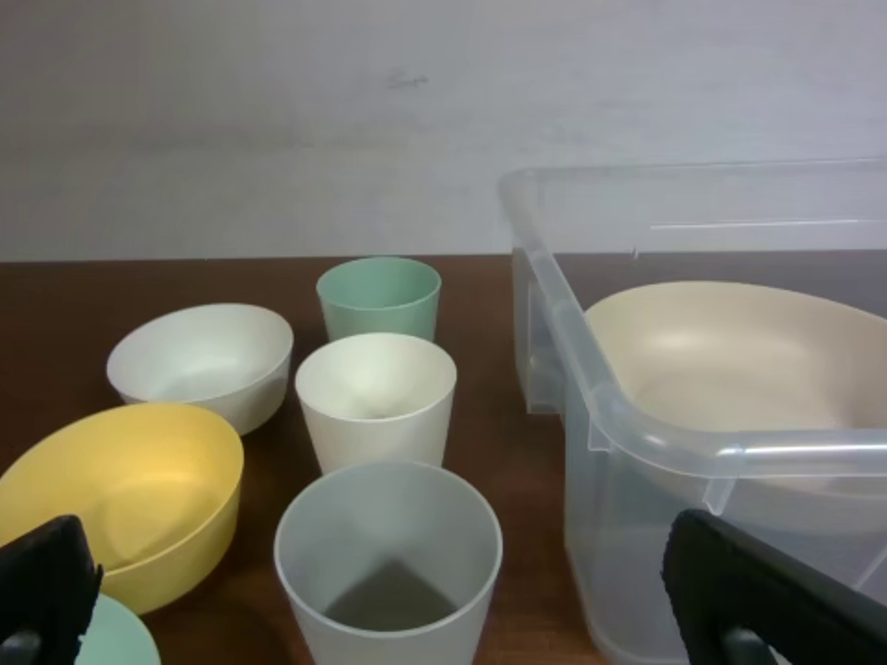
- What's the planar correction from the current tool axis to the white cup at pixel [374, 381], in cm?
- left by 0.7 centimeters / down by 9.7 centimeters
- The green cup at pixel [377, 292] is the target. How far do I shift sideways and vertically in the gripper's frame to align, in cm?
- left by 0.7 centimeters / down by 8.3 centimeters
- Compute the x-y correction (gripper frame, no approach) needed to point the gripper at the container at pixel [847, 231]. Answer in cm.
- right by 30.5 centimeters / down by 4.0 centimeters
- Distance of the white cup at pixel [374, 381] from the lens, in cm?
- 33.1 centimeters
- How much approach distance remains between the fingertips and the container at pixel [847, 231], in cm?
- 31.4 centimeters
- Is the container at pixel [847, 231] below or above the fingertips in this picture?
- above
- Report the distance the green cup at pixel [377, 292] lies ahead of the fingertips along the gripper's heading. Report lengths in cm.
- 31.0 centimeters
